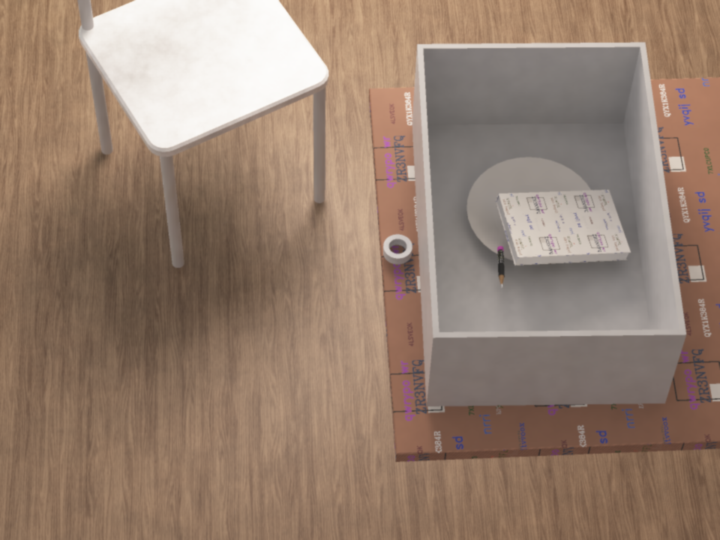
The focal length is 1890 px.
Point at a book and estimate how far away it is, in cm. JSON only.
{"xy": [562, 227], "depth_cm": 327.2}
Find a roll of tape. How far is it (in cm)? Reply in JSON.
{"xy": [397, 241], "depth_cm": 331.8}
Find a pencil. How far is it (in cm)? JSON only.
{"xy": [501, 264], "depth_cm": 325.5}
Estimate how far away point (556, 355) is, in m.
3.018
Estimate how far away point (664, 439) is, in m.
3.121
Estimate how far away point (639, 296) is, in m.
3.272
